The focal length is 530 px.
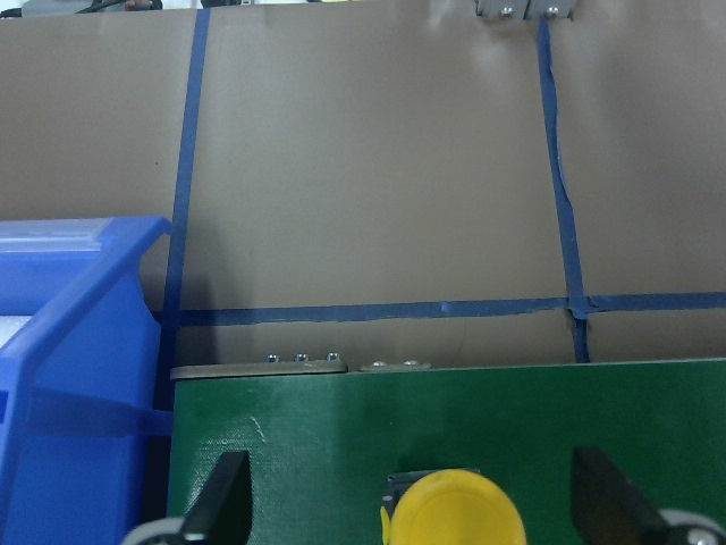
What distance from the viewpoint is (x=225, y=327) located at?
0.319 m

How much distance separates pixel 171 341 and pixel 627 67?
14.02 inches

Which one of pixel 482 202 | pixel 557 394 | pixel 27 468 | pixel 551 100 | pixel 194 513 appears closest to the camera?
pixel 194 513

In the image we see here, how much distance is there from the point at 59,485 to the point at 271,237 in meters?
0.180

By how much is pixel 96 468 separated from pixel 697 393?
26.3 cm

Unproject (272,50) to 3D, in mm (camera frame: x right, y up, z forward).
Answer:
(-68, 163, 383)

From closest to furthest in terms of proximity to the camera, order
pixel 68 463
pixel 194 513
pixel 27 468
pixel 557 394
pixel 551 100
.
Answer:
1. pixel 194 513
2. pixel 27 468
3. pixel 68 463
4. pixel 557 394
5. pixel 551 100

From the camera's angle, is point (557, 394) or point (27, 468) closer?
point (27, 468)

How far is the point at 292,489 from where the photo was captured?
221mm

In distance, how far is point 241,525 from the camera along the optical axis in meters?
0.136

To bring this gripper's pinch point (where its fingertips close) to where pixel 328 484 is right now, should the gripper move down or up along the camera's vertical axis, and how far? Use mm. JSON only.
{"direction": "down", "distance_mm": 31}

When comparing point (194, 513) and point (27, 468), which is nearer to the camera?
point (194, 513)

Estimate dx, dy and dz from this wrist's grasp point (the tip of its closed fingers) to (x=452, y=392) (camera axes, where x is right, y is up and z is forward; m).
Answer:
(0.025, 0.006, 0.071)

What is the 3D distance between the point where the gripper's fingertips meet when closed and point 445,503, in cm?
1.9

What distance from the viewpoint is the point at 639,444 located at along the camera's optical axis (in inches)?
8.64

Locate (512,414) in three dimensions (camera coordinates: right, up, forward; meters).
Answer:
(0.063, -0.061, 0.227)

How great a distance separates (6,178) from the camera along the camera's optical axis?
0.358 m

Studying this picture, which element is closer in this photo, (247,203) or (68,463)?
(68,463)

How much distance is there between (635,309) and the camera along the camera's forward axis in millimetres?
314

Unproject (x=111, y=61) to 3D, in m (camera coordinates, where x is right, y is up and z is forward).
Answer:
(-0.186, 0.156, 0.385)

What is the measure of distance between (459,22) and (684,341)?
0.866 feet

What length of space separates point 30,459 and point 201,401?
2.70 inches

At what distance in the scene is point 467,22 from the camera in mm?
384

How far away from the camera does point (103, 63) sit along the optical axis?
1.262ft

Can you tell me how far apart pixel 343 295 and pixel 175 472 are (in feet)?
0.454

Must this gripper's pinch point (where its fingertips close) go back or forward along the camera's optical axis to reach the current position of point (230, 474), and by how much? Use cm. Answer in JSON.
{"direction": "back", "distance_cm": 2.9}

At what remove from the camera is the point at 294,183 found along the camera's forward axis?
13.70 inches
